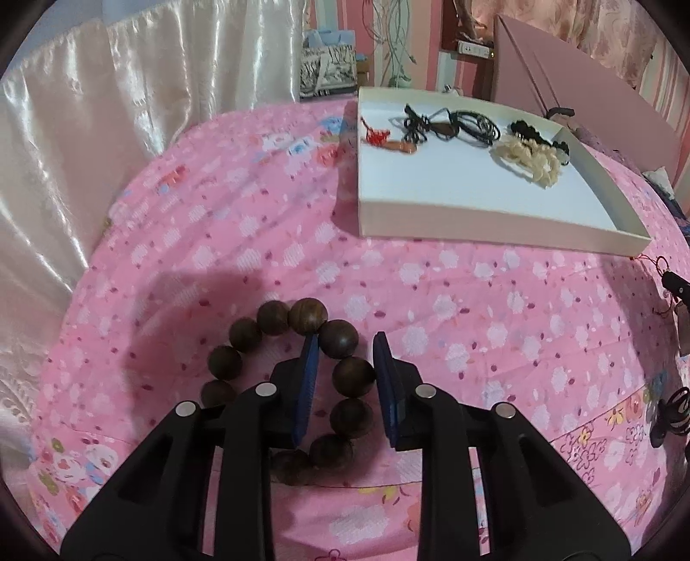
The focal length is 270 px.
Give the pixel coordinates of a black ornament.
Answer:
[672, 414]

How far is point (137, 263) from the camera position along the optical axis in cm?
16.9

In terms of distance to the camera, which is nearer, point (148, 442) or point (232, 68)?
point (148, 442)

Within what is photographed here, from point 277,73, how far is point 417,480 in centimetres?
74.5

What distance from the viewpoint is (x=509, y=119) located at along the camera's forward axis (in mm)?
286

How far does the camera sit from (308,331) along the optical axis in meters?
0.125

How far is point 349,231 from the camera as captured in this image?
7.36 inches

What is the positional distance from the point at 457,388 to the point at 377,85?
1294mm

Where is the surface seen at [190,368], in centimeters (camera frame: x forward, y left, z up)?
(13.0, 9.0, -5.4)

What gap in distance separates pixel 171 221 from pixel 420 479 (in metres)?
0.257

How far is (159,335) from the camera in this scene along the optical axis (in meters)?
0.125

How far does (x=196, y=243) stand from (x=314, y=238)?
8.7 cm

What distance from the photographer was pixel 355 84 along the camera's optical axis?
700 millimetres

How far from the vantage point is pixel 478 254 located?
0.568 ft

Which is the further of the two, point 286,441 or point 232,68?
point 232,68

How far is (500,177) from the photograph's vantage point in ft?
0.733

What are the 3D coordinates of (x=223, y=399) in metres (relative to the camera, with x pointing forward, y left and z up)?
(0.111, 0.060, -0.061)

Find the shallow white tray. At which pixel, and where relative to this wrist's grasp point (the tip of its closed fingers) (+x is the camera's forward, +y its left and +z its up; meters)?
(475, 224), offset (0.033, -0.088, 0.069)

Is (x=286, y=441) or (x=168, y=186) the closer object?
(x=286, y=441)
